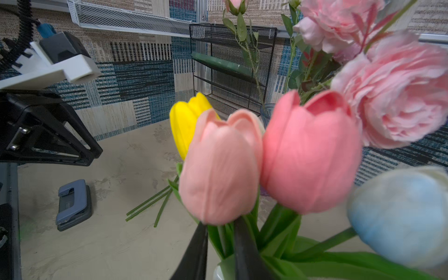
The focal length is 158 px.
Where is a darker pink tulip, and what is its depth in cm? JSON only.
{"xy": [308, 155], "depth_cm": 5.4}
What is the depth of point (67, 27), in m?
0.47
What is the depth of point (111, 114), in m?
0.65
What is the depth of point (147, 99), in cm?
72.8
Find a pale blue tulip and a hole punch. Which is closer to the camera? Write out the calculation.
Pale blue tulip: at (399, 218), depth ≈ 6.5 cm
Hole punch: at (73, 205), depth ≈ 36.0 cm
Comparison: 6.5 < 36.0
Answer: pale blue tulip
